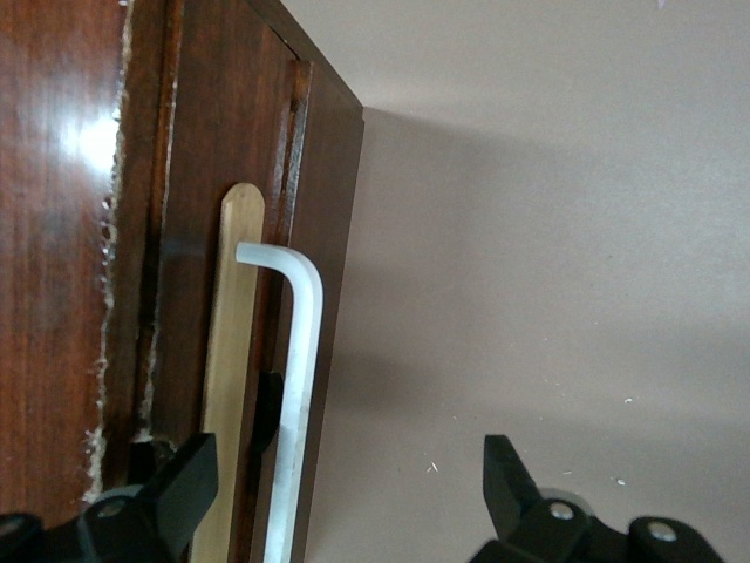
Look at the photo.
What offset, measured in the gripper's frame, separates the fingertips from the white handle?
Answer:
Left 25 mm, up 72 mm, forward 3 mm
